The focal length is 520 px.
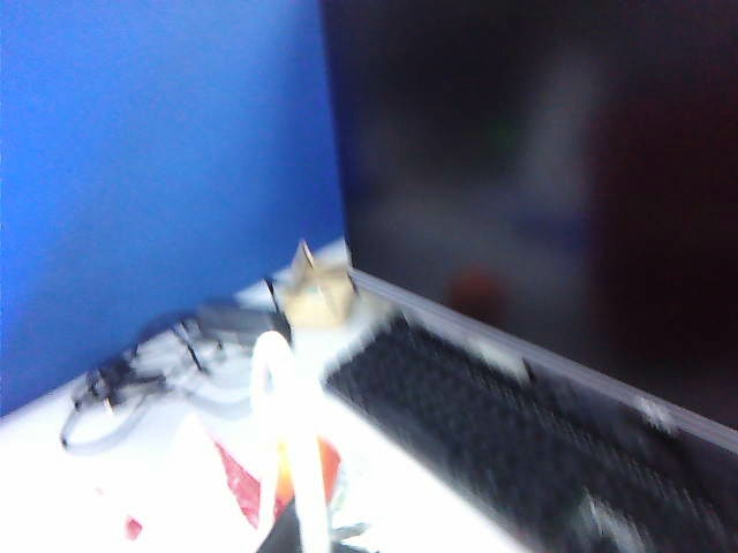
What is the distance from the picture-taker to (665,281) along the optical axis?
34.7 cm

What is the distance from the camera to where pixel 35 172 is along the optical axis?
551mm

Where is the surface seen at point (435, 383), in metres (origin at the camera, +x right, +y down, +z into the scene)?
(0.064, 0.117, 0.565)

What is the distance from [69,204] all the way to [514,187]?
1.596 ft

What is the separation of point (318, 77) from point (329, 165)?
0.432ft

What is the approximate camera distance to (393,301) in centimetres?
54.1

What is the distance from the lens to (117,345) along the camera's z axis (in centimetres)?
69.0

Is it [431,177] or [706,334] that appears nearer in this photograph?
[706,334]

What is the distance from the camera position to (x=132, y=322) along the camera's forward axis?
69.3cm

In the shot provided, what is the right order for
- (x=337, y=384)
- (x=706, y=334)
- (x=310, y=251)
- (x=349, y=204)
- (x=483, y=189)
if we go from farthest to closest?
(x=310, y=251)
(x=337, y=384)
(x=349, y=204)
(x=483, y=189)
(x=706, y=334)

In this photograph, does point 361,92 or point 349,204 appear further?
point 349,204

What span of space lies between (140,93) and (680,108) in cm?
53.8

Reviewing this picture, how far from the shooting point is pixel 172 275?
70.7 cm

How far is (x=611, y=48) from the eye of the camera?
0.986 ft

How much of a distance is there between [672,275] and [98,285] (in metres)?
0.611

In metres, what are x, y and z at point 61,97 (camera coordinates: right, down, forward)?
(-0.323, -0.183, 0.541)

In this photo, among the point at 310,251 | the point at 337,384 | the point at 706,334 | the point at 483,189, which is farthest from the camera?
the point at 310,251

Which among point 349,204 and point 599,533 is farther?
point 349,204

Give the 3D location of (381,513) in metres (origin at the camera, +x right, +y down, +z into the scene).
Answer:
(0.005, 0.223, 0.492)

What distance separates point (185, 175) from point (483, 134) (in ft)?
1.402

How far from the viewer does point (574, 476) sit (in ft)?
1.510

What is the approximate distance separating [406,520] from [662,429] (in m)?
0.249

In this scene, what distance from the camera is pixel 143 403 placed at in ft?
2.047
